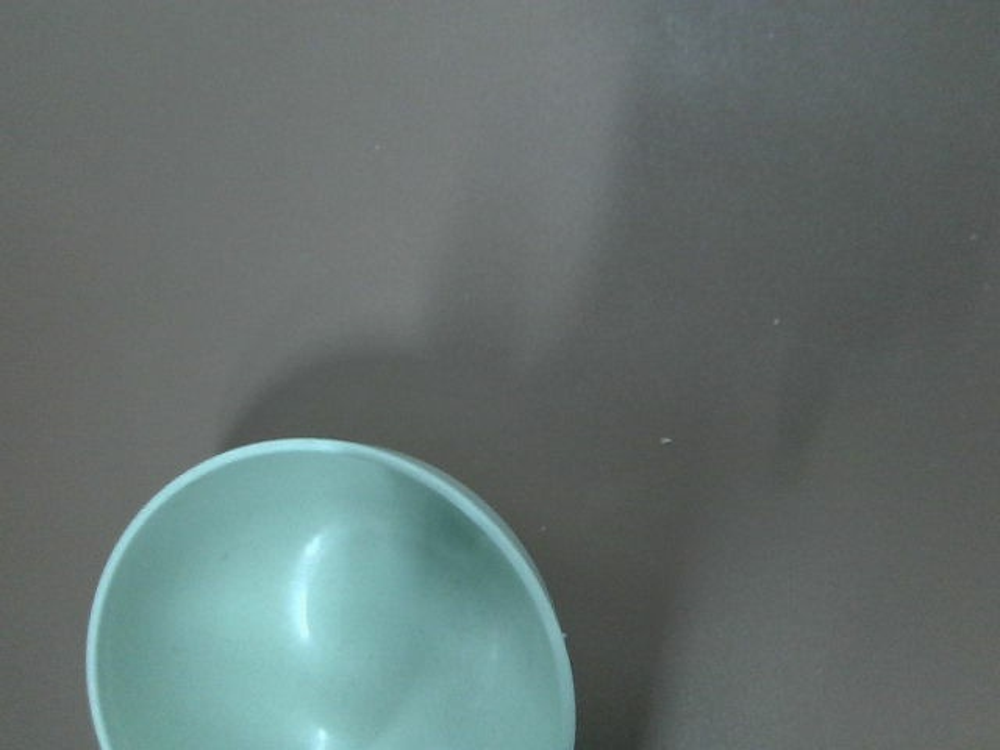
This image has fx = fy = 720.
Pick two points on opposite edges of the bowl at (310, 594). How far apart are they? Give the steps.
True span ≈ 11.9 cm
Edge pixels: (96, 594), (546, 594)
Apparent span = 546 − 96 = 450 px
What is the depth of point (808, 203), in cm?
20.3
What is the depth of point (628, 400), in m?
0.217
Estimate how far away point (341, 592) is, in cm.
22.3
